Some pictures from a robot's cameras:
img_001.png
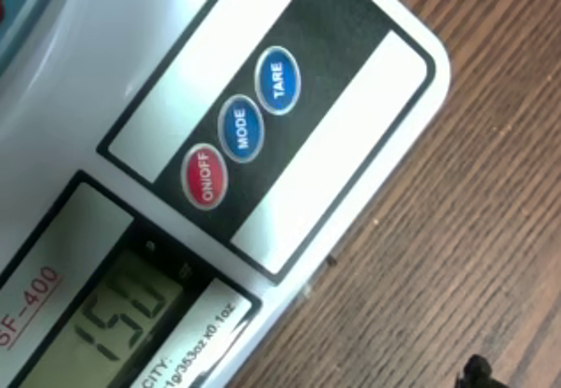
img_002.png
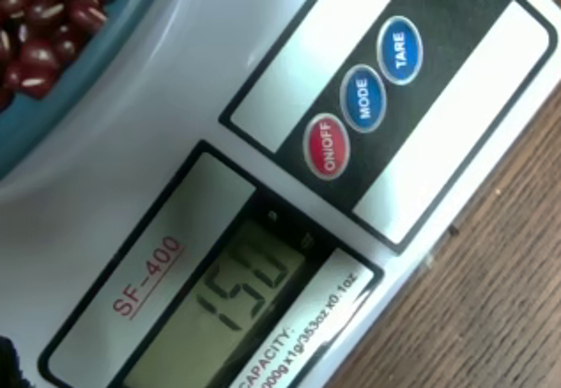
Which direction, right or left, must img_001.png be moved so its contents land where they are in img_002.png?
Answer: Right
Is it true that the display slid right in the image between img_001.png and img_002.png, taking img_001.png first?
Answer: Yes
